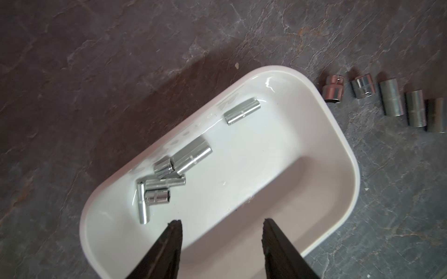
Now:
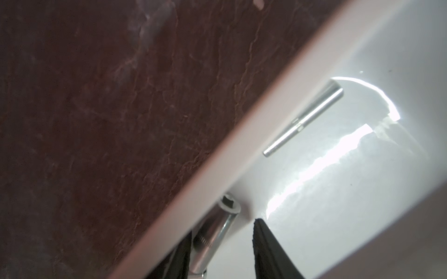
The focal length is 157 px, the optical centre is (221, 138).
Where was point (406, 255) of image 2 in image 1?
[284, 193]
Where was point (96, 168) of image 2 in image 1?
[140, 114]
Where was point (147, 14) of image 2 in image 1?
[192, 55]
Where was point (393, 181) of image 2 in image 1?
[279, 152]
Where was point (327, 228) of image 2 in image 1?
[251, 172]
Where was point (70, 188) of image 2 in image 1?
[118, 122]
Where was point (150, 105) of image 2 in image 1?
[181, 91]
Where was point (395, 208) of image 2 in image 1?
[280, 166]
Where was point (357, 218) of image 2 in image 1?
[264, 168]
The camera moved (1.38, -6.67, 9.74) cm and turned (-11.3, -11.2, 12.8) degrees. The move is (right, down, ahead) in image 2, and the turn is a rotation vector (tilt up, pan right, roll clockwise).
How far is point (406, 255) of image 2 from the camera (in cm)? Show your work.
Match in image 1: (284, 193)
Lens distortion: small, but non-square pixels can throw off triangulation
Depth ≈ 10.1 cm
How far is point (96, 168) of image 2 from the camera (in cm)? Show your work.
Match in image 1: (140, 114)
Lens distortion: small
With the camera's turn undone = (140, 114) rotated by (11.3, 11.2, -12.8) degrees = (167, 99)
Disparity in x = 167 - 96 = 71 px
Pixels from centre = 167 - 221 = -54 px
Depth = (focal length * move right - pixels from centre * move ahead) / disparity = (157 * 1.38 - (-54) * 9.74) / 71 = (216.66 - (-525.96)) / 71 = 742.62 / 71 = 10.5 cm
